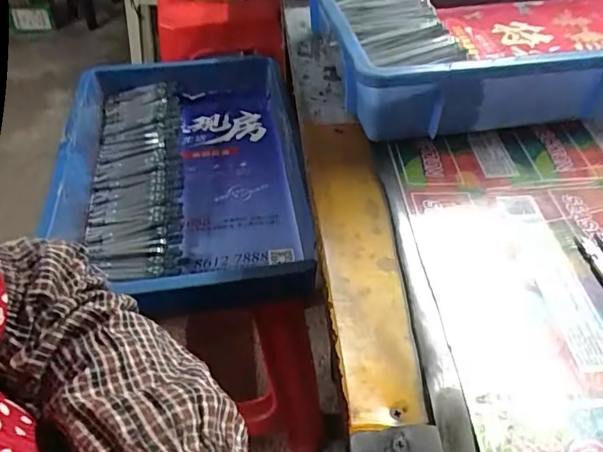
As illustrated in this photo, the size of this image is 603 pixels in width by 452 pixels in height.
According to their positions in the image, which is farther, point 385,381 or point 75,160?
point 75,160

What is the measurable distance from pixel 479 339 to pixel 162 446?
0.20 metres

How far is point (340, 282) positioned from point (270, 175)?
0.33 metres

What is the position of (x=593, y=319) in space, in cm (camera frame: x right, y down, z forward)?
(18.8, 6.0, 32.4)

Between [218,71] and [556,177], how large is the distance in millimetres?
525

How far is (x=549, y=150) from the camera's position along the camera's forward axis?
44.2 centimetres

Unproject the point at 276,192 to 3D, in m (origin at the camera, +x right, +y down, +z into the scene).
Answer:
(-0.031, -0.042, 0.633)

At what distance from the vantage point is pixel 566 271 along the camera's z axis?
0.35 metres

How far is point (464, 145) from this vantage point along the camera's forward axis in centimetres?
45.3

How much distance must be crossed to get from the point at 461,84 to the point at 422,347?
0.21 m

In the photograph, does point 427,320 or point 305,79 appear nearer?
point 427,320

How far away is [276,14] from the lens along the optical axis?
1.08 meters

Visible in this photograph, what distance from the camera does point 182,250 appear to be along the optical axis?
0.59m

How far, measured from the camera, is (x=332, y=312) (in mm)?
332

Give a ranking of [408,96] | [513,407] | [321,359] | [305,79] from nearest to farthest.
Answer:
[513,407] < [408,96] < [305,79] < [321,359]

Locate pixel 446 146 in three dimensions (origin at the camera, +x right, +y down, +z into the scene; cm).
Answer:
(12.8, -7.0, 44.4)

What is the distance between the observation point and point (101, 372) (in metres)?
0.27

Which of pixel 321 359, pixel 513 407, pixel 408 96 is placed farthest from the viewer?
pixel 321 359

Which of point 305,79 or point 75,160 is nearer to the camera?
point 305,79

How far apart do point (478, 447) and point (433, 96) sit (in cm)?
26.3

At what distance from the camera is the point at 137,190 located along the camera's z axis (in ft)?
2.05

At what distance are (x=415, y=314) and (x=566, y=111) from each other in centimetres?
25.8

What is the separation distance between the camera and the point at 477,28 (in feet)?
2.00
